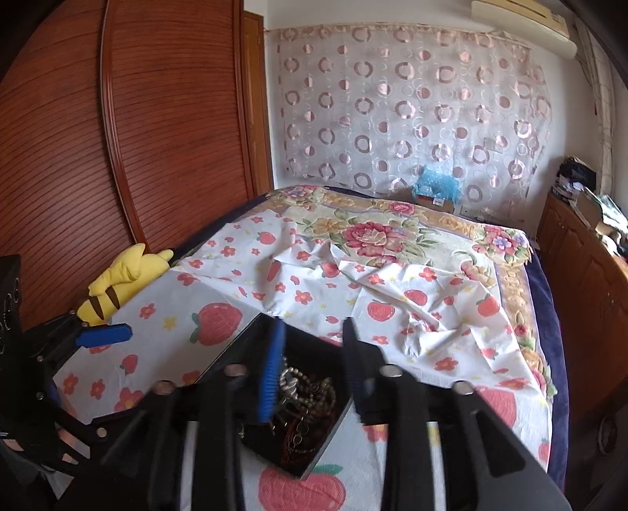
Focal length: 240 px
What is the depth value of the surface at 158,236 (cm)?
83.9 centimetres
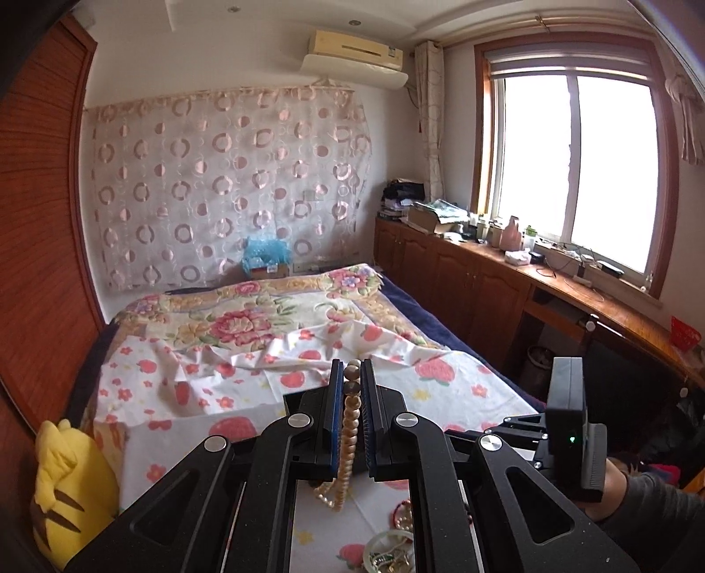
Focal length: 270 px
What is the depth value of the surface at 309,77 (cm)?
157.7 centimetres
